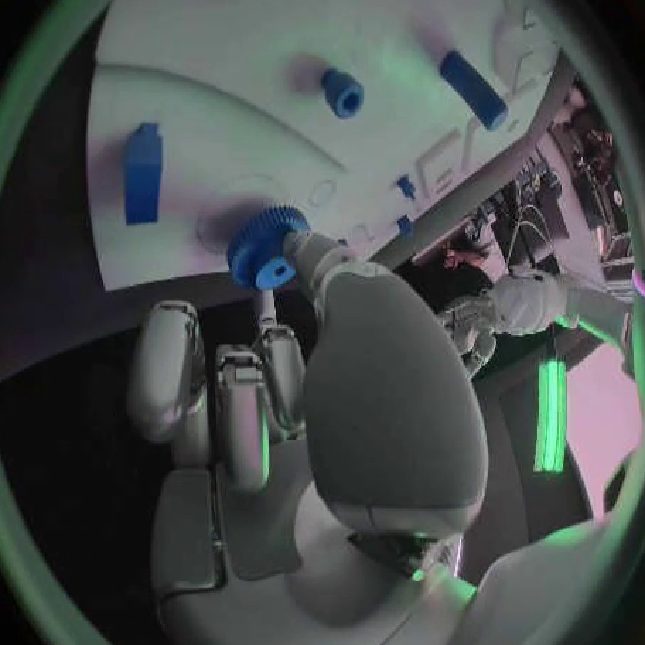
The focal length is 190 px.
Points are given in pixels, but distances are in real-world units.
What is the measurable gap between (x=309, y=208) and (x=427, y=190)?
17.6 cm

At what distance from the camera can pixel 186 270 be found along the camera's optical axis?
0.119 metres

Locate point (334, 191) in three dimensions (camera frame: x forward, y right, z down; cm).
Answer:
(14.4, 1.1, -8.6)

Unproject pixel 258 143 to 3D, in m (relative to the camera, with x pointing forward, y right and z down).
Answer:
(0.075, -0.030, -0.070)

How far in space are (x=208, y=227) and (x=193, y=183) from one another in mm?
32

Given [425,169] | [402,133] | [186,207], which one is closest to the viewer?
[186,207]

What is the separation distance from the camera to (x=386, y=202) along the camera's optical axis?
20.5 cm

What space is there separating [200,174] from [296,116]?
0.051 metres

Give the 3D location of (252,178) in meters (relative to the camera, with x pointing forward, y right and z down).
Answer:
(0.092, -0.039, -0.065)

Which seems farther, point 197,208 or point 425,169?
point 425,169

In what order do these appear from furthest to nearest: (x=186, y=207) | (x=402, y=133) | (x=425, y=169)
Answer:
(x=425, y=169)
(x=402, y=133)
(x=186, y=207)

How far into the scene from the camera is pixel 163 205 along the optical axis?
6.8 centimetres

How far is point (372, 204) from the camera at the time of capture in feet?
0.632

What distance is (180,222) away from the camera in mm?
84

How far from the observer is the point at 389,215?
24.2 centimetres

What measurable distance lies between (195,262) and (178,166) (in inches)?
2.78

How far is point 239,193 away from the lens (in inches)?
3.76

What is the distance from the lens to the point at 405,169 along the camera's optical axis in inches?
6.16

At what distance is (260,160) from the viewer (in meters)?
0.085

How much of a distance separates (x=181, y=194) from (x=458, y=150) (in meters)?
0.257

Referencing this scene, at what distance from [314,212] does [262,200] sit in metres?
0.056

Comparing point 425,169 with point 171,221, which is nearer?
point 171,221

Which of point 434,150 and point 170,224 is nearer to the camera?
point 170,224
